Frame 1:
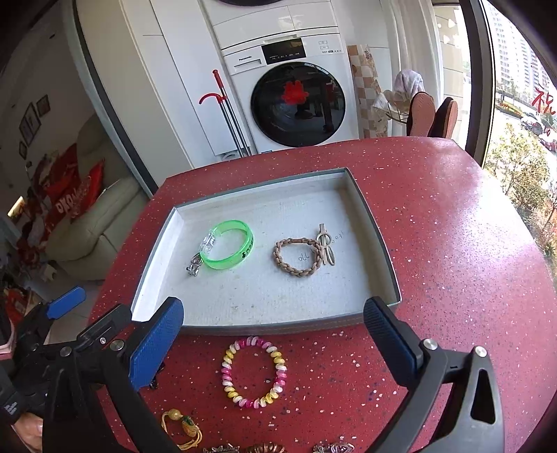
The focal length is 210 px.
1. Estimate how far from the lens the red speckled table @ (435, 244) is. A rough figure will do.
20 centimeters
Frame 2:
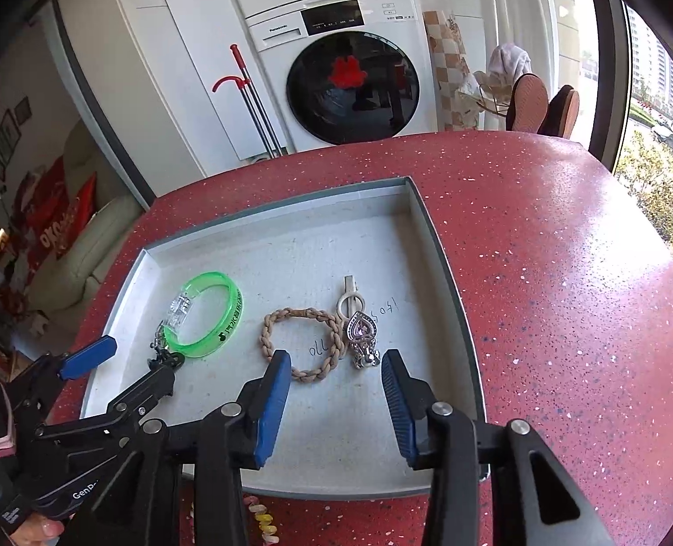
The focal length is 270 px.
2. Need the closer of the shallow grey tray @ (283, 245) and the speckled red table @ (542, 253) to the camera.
The speckled red table
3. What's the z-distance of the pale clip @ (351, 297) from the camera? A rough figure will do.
18 centimeters
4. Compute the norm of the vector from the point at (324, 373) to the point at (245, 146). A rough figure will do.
117 centimeters
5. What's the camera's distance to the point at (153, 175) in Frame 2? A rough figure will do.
81 centimeters
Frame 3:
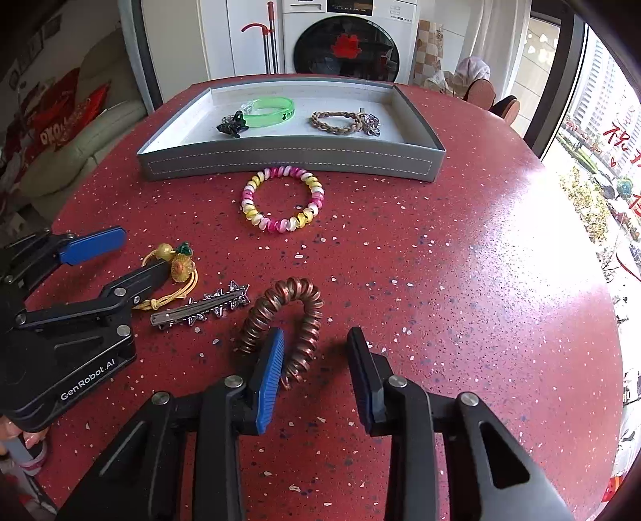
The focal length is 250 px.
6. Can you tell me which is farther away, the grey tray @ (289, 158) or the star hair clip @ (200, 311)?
The grey tray
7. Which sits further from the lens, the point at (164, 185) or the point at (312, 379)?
The point at (164, 185)
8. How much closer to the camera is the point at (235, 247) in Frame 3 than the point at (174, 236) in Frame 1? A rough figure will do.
17 centimeters
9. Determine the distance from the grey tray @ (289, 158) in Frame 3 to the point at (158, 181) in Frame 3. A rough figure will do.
14 centimeters
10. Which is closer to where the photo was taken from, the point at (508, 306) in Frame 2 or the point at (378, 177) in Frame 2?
The point at (508, 306) in Frame 2
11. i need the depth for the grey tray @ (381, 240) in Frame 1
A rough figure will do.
19 centimeters
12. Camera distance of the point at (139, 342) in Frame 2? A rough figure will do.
21 centimeters
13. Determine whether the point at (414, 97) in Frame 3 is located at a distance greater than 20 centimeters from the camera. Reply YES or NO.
YES
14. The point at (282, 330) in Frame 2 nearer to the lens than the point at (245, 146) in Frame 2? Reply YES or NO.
YES
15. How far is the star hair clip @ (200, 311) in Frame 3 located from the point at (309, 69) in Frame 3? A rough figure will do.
124 centimeters
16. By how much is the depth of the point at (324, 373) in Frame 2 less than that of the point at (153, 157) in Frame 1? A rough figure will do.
75 centimeters
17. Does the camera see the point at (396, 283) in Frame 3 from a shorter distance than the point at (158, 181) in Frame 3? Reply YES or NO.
YES
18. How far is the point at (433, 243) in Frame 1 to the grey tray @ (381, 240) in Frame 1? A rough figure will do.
9 centimeters
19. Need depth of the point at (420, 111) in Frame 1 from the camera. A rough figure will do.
52 centimeters
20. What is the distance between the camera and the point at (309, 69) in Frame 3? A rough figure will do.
87 centimeters
